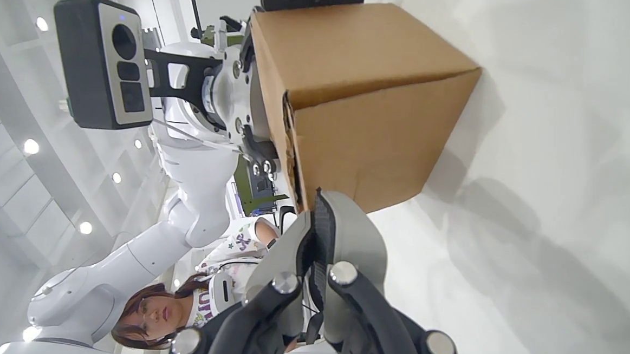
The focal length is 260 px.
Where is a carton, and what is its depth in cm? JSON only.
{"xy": [364, 98], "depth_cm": 9.3}
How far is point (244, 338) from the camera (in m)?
0.066
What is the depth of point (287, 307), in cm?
7.8
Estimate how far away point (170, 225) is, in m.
0.501
